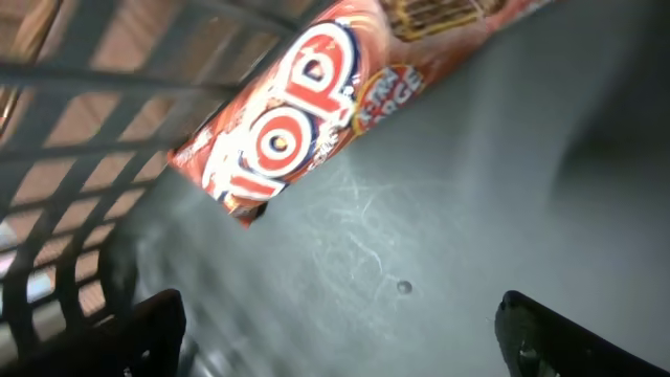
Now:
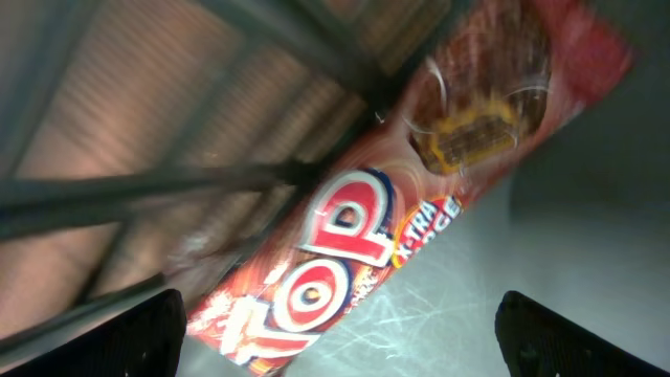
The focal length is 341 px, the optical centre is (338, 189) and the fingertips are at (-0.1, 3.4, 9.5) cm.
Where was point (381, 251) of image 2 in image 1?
[345, 112]
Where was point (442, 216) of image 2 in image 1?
[403, 86]
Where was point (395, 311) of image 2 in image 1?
[354, 180]
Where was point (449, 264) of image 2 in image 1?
[407, 141]
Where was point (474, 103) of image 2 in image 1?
out of view
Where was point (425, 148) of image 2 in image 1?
[392, 7]
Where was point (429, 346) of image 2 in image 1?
[378, 216]
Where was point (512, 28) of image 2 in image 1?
out of view
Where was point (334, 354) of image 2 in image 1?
[300, 212]
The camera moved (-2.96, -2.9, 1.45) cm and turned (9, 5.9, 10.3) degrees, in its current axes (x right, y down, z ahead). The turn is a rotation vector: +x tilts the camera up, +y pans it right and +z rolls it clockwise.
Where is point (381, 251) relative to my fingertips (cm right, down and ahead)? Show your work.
Same point in image 1: (345, 112)
Lens distortion: small
Without the rotation = (345, 112) rotated by (-9, -5.9, -10.3) degrees = (301, 169)
Parallax in y = 169 - 251 = -82 px
Pixels from centre = 169 - 189 = -20 px
Depth = (focal length * move down - pixels from centre * move ahead) / parallax = (341 * (-2.9) - (-20) * 1.45) / (-82) = (-988.9 - (-29)) / (-82) = -959.9 / (-82) = 11.7 cm
Right of the camera = (x - centre x) * depth / focal length = (381 - 338) * 11.7 / 341 = 1.5 cm
Down from the camera = (y - centre y) * depth / focal length = (251 - 189) * 11.7 / 341 = 2.1 cm
From the fingertips = (right, down, depth) - fingertips = (1.5, 2.1, 11.7) - (-0.1, 3.4, 9.5) = (1.6, -1.3, 2.2) cm
Would the fingertips close on that exact spot? no
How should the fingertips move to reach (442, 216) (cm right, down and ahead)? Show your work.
Same point in image 1: (403, 86)
Lens distortion: small
Without the rotation = (403, 86) rotated by (-9, -5.9, -10.3) degrees = (352, 137)
Parallax in x = 352 - 442 = -90 px
Pixels from centre = 352 - 338 = 14 px
Depth = (focal length * move right - pixels from centre * move ahead) / parallax = (341 * (-2.96) - 14 * 1.45) / (-90) = (-1009.36 - 20.3) / (-90) = -1029.66 / (-90) = 11.4 cm
Right of the camera = (x - centre x) * depth / focal length = (442 - 338) * 11.4 / 341 = 3.5 cm
Down from the camera = (y - centre y) * depth / focal length = (216 - 189) * 11.4 / 341 = 0.9 cm
From the fingertips = (right, down, depth) - fingertips = (3.5, 0.9, 11.4) - (-0.1, 3.4, 9.5) = (3.6, -2.5, 1.9) cm
Would the fingertips close on that exact spot? no
